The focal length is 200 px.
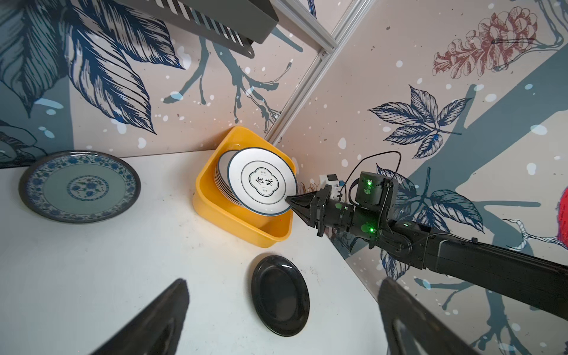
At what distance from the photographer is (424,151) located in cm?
53.0

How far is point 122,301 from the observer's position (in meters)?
0.293

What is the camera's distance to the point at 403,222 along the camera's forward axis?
1.228 ft

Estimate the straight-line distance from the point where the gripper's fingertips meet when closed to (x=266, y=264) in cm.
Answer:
39.1

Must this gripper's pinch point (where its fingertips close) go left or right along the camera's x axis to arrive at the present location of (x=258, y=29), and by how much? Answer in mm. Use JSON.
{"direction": "left", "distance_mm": 31}

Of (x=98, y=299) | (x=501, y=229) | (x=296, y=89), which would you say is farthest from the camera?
(x=296, y=89)

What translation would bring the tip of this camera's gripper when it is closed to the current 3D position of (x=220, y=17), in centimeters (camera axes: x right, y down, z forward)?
(-6.8, -21.0, 12.5)

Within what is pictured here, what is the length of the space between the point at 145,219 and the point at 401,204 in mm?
644

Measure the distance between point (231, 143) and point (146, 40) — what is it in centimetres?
33.3

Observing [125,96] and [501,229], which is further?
[501,229]

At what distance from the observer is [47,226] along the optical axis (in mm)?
297

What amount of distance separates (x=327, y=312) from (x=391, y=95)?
0.560 metres

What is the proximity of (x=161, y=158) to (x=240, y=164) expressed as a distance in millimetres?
192

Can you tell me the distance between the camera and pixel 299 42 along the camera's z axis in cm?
55.9

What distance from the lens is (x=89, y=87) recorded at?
1.088 ft

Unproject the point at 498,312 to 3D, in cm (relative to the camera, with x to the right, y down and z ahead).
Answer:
(54.4, 32.8, 50.1)

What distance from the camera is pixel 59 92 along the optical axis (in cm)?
31.1

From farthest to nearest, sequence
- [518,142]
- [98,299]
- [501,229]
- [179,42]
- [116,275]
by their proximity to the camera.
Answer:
[501,229], [518,142], [179,42], [116,275], [98,299]

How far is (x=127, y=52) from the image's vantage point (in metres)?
0.332

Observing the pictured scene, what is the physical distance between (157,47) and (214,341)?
0.482m

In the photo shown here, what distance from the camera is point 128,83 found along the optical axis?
1.200ft

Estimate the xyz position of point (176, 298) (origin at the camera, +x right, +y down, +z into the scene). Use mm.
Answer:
(-46, 50, 86)

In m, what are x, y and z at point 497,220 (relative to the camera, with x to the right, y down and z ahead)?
(0.506, 0.104, 0.469)

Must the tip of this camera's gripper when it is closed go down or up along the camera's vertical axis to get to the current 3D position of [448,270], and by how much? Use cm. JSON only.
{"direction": "down", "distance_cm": 8.7}

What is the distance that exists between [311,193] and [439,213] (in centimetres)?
36.4

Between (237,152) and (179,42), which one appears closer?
(179,42)

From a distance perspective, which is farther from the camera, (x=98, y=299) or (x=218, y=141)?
(x=218, y=141)
